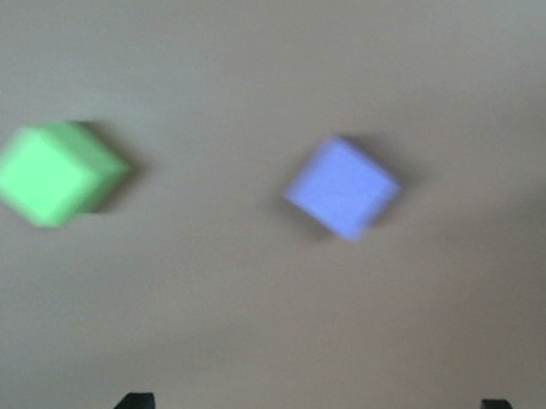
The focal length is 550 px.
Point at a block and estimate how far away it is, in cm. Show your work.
Pixel: (56, 172)
Edge pixels: (19, 212), (90, 132)
Size in pixels = √((90 − 19)² + (212 − 132)²) = 107 px
True size ≈ 8.9 cm
Depth = focal length × true size ÷ size in pixels = 550 × 8.9 ÷ 107 = 45.7 cm
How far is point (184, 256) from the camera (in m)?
0.50
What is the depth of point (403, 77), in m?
0.47
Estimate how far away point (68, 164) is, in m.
0.42
